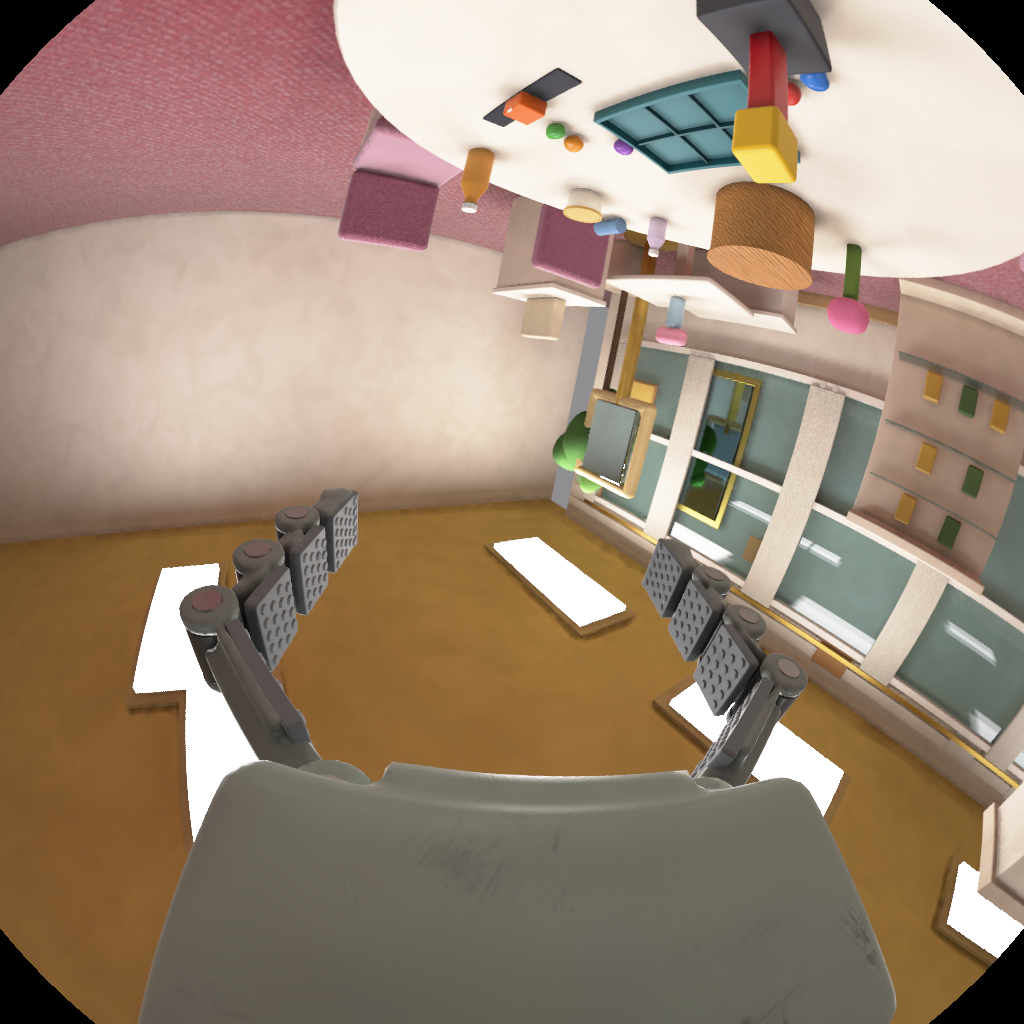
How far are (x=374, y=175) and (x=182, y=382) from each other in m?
3.08

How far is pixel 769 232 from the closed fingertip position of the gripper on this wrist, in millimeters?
914

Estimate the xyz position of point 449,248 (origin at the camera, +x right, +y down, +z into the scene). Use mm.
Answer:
(-695, -2932, 3722)

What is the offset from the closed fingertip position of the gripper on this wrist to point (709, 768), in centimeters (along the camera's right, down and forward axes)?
(4.1, 4.1, -8.7)

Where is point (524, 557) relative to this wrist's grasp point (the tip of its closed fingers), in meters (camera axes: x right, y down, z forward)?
(0.127, 0.448, 3.842)

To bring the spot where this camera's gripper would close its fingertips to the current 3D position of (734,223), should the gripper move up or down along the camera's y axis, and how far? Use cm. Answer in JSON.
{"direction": "up", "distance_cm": 64.4}

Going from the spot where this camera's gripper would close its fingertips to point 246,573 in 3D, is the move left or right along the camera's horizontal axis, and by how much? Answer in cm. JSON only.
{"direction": "left", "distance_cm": 6.6}

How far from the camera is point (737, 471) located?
3.28 metres

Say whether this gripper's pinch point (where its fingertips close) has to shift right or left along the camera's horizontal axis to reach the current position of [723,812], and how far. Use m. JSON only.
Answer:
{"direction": "right", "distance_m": 0.028}

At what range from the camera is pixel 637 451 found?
299.5 centimetres

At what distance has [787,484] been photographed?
2.86 metres

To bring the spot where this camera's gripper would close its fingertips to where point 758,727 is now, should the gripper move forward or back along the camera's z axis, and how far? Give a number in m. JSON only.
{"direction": "back", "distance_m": 0.084}

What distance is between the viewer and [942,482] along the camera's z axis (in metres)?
1.42

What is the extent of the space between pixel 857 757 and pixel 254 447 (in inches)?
244.13

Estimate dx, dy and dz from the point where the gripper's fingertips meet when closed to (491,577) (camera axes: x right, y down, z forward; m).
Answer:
(-0.192, 0.608, 3.572)

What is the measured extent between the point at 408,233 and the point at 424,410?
10.073 ft

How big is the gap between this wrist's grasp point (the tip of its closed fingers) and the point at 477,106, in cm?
90.6

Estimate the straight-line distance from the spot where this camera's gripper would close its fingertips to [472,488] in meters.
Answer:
5.14

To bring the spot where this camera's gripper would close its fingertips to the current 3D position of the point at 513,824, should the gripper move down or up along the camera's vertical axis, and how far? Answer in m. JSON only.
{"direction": "down", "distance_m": 0.023}

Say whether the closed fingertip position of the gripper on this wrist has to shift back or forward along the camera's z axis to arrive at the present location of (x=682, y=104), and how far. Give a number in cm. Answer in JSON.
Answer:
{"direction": "forward", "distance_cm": 22.3}
